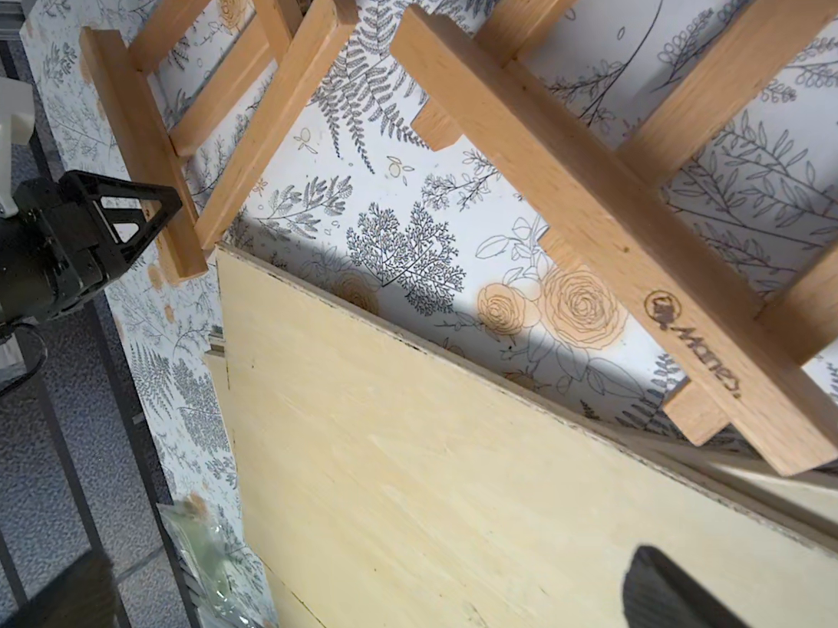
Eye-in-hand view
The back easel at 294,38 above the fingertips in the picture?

Yes.

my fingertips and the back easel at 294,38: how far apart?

9.5 inches.

